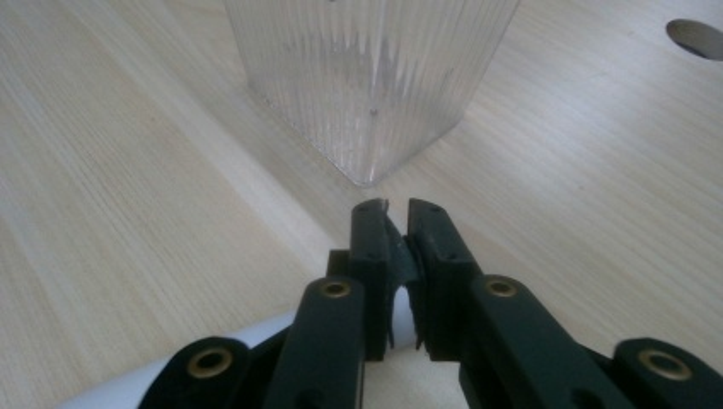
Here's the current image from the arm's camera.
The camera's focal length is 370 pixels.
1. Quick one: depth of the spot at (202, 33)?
The camera is 23.0 centimetres from the spot at (202, 33).
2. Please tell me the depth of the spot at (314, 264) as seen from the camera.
I'd say 15.7 centimetres.
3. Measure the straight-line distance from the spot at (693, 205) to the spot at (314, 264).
My estimate is 19.5 centimetres.
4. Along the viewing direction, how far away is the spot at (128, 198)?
I'd say 16.6 centimetres.
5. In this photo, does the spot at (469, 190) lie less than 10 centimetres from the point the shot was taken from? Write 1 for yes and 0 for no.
0
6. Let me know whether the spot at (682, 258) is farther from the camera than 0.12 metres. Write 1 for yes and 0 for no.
1
